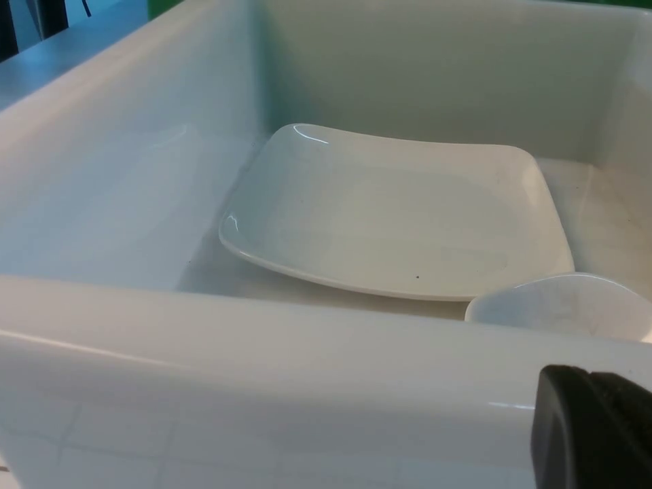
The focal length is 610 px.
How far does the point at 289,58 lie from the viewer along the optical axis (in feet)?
1.91

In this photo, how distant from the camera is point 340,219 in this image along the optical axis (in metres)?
0.47

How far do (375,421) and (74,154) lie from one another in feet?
0.72

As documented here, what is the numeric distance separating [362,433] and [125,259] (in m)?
0.23

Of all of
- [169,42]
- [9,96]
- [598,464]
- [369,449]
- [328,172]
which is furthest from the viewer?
[9,96]

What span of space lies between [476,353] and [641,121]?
441 mm

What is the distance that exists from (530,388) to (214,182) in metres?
0.37

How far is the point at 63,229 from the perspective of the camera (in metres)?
0.28

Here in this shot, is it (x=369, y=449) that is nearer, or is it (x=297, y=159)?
(x=369, y=449)

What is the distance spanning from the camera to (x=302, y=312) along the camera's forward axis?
15.5 cm

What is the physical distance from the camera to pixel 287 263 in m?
0.42

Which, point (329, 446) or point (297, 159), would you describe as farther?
point (297, 159)

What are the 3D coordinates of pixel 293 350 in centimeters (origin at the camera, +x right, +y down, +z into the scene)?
(-0.8, 2.5, 14.4)

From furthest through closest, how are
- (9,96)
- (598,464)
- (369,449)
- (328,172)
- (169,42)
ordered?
(9,96) > (328,172) > (169,42) > (369,449) > (598,464)

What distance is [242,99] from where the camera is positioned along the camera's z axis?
537 millimetres

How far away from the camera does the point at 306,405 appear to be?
136 millimetres

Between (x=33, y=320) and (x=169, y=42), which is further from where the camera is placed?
(x=169, y=42)

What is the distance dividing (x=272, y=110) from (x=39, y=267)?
1.243 ft

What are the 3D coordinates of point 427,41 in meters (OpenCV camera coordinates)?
(0.093, -0.186, 0.563)

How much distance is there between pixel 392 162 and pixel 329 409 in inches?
17.58

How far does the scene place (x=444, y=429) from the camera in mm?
133

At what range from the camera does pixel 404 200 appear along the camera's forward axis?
19.81 inches

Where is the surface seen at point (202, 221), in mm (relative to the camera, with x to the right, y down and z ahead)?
(-88, -17, 445)
